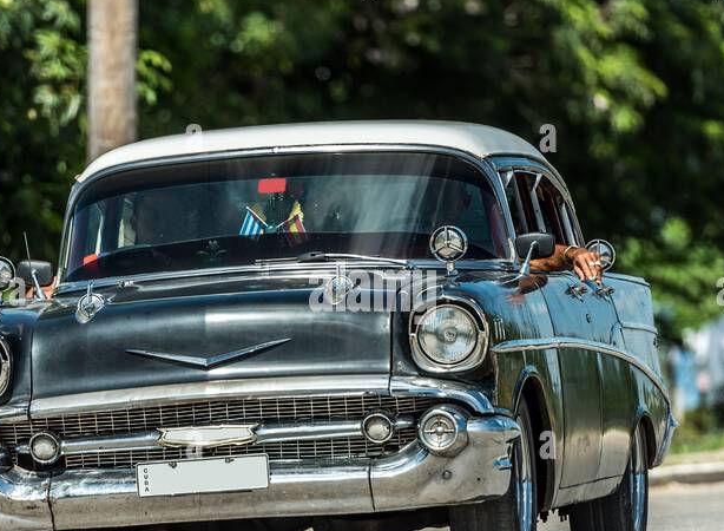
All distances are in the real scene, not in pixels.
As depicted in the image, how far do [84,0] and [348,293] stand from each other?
10.3m

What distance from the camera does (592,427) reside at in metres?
10.7

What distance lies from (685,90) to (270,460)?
21930 millimetres

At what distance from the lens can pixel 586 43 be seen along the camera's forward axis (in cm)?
2740

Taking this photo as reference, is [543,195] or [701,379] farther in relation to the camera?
[701,379]

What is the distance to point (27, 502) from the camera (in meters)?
9.41

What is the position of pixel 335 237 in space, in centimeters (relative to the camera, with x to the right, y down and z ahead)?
(-11, -12, 1025)

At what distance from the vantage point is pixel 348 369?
30.1 feet

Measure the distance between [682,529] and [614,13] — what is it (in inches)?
569

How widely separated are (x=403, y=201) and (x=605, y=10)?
18.4 metres

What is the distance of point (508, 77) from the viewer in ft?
93.1

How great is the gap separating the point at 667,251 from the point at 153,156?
72.4 feet

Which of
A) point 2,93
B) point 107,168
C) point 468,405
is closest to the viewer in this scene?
point 468,405

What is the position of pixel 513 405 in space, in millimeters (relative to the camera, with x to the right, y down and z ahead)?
(597, 551, 9382)

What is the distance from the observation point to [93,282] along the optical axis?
403 inches

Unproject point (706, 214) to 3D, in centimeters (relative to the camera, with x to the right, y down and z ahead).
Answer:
(457, -68, 3160)

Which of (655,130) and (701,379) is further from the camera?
(701,379)

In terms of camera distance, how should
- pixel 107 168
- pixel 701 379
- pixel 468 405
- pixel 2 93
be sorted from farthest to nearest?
pixel 701 379 > pixel 2 93 > pixel 107 168 > pixel 468 405

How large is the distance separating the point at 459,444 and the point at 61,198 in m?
10.2

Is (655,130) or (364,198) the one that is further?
(655,130)

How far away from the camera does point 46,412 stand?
9429 mm

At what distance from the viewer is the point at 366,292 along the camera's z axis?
368 inches

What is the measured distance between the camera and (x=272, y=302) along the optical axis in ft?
30.5
